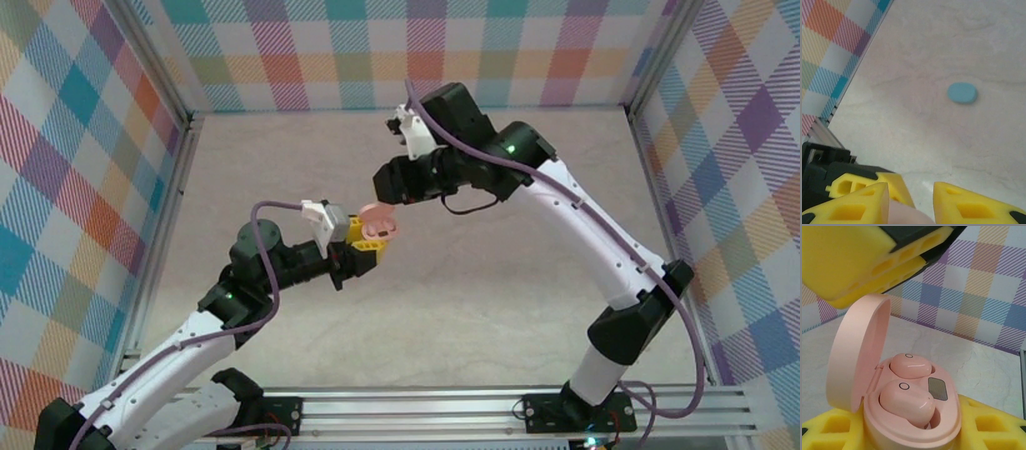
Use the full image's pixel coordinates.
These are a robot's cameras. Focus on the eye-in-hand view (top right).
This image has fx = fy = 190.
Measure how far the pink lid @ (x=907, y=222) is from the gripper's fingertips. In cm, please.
about 2.5 centimeters
